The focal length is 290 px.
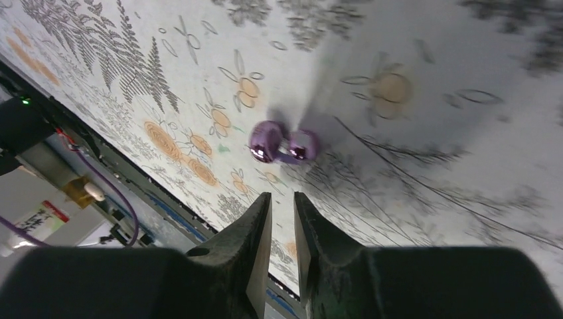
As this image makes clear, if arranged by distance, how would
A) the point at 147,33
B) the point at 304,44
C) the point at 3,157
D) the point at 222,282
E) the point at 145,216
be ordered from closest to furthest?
the point at 222,282, the point at 304,44, the point at 147,33, the point at 3,157, the point at 145,216

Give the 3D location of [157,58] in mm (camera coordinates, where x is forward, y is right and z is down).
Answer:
(149, -67, -54)

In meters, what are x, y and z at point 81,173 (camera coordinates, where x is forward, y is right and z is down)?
(0.753, -0.537, 0.027)

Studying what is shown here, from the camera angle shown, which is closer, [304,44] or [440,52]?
[440,52]

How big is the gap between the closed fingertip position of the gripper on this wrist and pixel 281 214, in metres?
0.045

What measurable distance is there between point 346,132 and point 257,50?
0.045 metres

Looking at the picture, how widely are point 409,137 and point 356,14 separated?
41 millimetres

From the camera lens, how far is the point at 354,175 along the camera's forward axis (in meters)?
0.121

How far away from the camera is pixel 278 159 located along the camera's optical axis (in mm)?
138

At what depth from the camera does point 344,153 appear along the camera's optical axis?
4.56 inches

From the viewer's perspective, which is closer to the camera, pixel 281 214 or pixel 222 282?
pixel 222 282

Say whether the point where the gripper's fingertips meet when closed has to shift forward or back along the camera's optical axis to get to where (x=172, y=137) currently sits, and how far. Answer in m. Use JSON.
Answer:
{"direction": "forward", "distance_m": 0.061}

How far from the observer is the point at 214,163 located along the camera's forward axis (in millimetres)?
198

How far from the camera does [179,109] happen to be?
0.175 meters

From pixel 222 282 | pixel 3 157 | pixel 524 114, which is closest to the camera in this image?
pixel 222 282

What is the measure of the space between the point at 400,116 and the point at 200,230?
323 millimetres

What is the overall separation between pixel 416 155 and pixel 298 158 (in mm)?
47

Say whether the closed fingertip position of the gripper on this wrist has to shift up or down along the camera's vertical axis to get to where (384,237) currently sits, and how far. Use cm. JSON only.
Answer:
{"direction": "down", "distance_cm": 1.8}

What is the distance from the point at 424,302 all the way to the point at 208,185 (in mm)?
220

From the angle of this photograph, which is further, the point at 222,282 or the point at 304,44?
the point at 304,44

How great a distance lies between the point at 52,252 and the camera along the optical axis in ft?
0.110

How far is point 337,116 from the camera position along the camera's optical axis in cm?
10.5

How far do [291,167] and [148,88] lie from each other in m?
0.107

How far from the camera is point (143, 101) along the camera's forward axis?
0.645 ft

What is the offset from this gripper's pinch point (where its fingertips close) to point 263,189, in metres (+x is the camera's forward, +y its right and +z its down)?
(0.031, -0.012, -0.002)

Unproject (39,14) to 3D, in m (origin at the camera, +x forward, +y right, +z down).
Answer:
(0.202, -0.174, -0.105)

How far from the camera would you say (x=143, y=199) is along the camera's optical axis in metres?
0.439
